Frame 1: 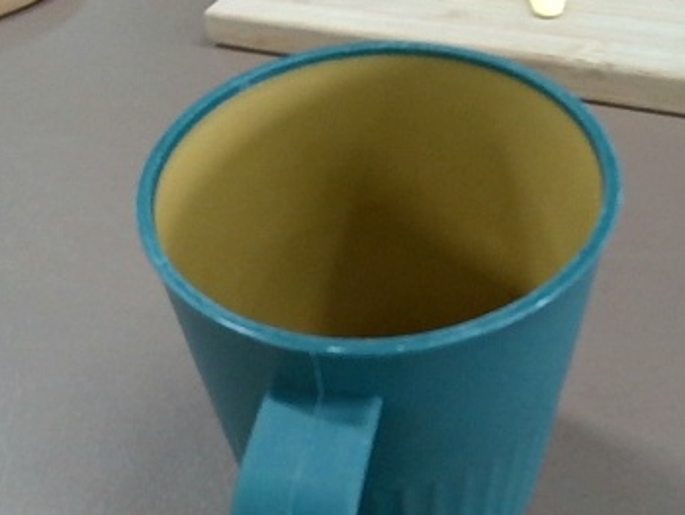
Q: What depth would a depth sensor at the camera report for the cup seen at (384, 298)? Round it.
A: roughly 19 centimetres
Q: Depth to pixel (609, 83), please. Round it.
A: roughly 31 centimetres
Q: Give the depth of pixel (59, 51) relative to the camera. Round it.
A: roughly 41 centimetres
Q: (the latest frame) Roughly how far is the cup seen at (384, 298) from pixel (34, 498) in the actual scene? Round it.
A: roughly 11 centimetres
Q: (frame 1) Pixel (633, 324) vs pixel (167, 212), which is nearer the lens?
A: pixel (167, 212)
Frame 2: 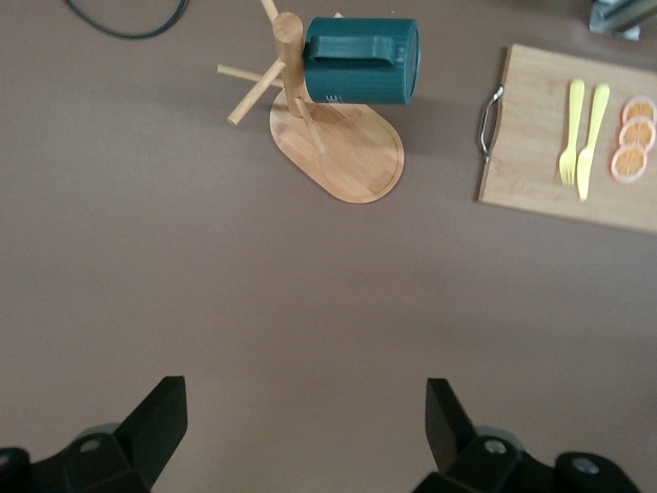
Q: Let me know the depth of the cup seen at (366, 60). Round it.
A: roughly 36 centimetres
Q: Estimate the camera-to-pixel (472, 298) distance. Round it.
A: roughly 66 centimetres
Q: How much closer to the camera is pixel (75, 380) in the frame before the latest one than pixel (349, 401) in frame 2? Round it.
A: 43 centimetres
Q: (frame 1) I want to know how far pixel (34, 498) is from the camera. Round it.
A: roughly 20 centimetres
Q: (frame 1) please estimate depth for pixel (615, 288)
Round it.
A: roughly 24 centimetres
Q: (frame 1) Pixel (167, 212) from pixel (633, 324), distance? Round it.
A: roughly 15 centimetres
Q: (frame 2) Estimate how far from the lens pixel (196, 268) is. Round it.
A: roughly 63 centimetres
